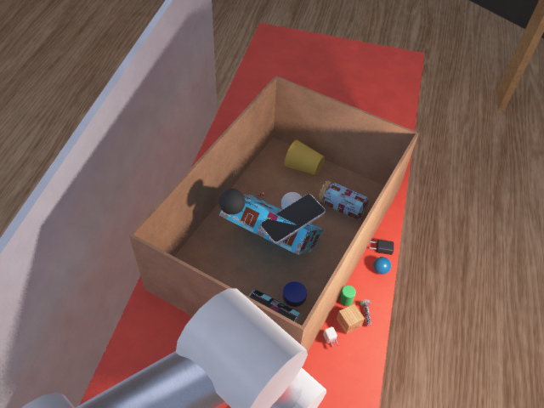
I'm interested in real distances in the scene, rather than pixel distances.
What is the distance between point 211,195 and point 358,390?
0.578 m

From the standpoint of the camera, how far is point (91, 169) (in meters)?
1.324

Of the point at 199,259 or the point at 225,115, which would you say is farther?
the point at 225,115

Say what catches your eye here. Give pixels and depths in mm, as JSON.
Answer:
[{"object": "charger", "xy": [330, 336], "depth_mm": 1187}, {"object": "cylinder", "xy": [294, 294], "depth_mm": 1251}]

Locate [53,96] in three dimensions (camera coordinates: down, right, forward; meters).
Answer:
(-0.522, -1.063, 2.639)

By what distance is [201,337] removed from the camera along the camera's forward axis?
23.94 inches

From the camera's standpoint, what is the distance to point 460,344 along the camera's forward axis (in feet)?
6.315

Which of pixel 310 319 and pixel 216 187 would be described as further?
pixel 216 187

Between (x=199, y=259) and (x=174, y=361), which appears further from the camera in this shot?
(x=199, y=259)

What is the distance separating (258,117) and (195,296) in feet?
1.731

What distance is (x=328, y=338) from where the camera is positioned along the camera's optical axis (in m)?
1.187

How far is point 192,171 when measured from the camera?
1217 millimetres

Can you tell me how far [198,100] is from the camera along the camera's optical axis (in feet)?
6.749

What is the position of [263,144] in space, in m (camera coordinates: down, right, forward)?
(-0.169, -0.023, 1.553)

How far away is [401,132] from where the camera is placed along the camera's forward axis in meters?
1.334

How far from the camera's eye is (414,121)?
5.464 feet

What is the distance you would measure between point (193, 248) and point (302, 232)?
0.299 m

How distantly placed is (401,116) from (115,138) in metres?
0.854
